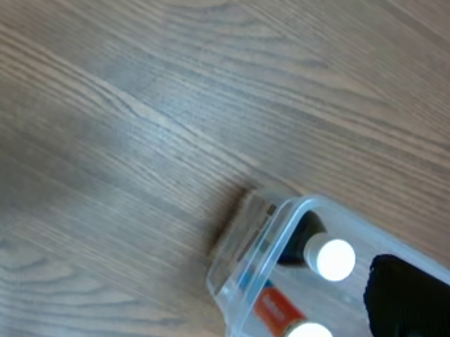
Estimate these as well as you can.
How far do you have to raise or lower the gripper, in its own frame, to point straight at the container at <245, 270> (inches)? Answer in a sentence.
The up/down offset of the container at <245, 270> from the tool axis, in the gripper's own frame, is 7.3 in down.
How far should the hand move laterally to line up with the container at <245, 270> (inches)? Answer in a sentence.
The TCP must translate sideways to align with the container at <245, 270>, by 2.6 in to the right.
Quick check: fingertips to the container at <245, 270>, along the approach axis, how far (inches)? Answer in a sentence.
The gripper's remaining advance to be level with the container at <245, 270> is 7.1 in.
